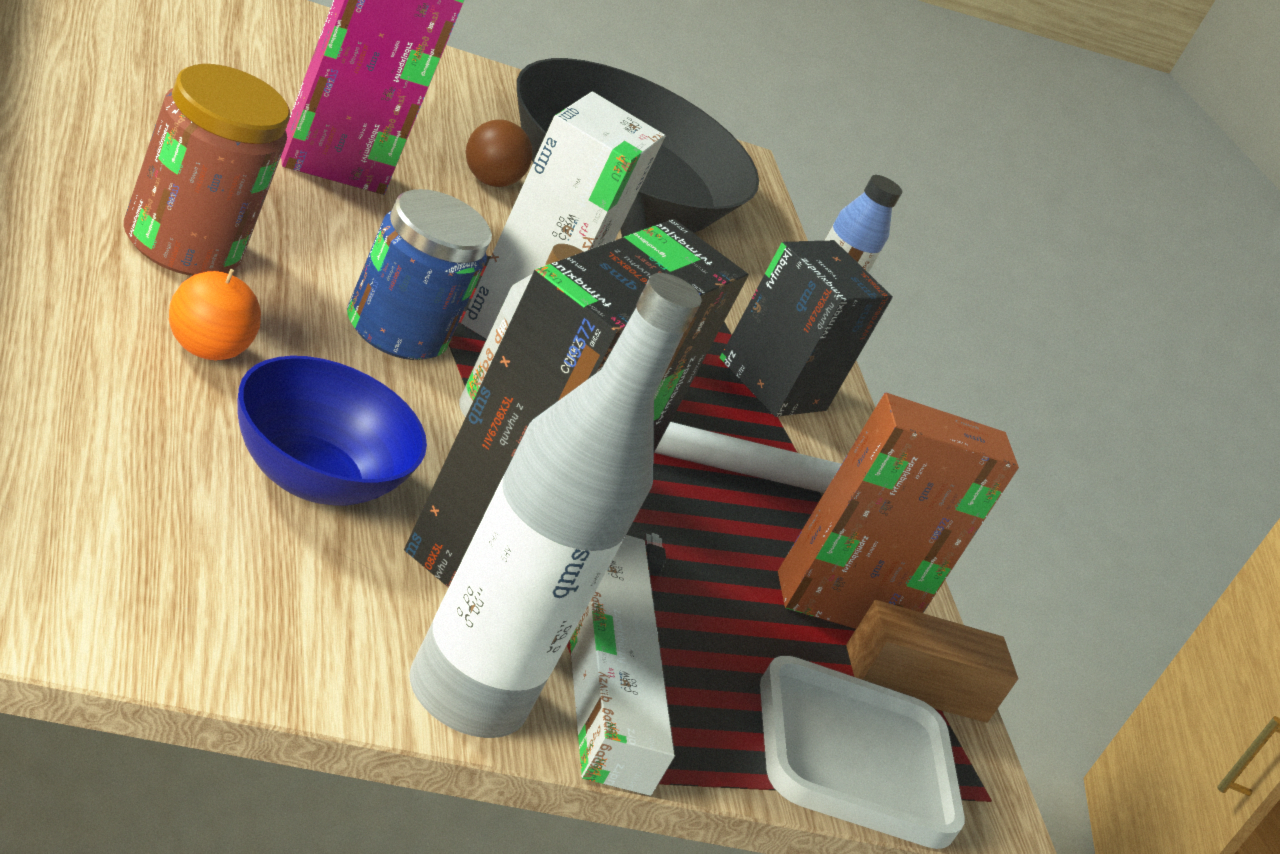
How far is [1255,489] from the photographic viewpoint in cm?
359.2

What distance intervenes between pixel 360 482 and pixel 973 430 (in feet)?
1.369

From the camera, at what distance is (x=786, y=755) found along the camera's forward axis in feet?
4.198

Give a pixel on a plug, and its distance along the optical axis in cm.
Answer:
[655, 553], 139.5 cm

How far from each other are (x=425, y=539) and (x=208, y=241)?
29.6cm

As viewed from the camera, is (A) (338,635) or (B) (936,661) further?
(B) (936,661)

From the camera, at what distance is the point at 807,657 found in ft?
4.587

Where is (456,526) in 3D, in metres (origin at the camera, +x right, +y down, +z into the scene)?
(-0.114, 0.062, 1.278)

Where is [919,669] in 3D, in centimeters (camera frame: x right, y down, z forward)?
(18.9, 16.4, 139.0)

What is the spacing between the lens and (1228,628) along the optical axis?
96.54 inches

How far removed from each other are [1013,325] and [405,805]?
1.922 meters

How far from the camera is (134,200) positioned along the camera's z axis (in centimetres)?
144.3

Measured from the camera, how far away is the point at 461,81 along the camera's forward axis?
189.4 centimetres

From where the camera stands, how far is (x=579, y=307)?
3.884 ft

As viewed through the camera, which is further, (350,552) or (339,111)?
(339,111)

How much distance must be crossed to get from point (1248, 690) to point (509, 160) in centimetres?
114.6

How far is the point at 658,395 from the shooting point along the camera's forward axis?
131.0 centimetres

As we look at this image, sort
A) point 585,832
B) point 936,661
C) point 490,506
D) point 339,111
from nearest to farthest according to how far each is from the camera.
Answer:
point 490,506
point 936,661
point 339,111
point 585,832

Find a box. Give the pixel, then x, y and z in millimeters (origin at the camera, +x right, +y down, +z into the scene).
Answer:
(896, 513), at (174, 59, 1391)
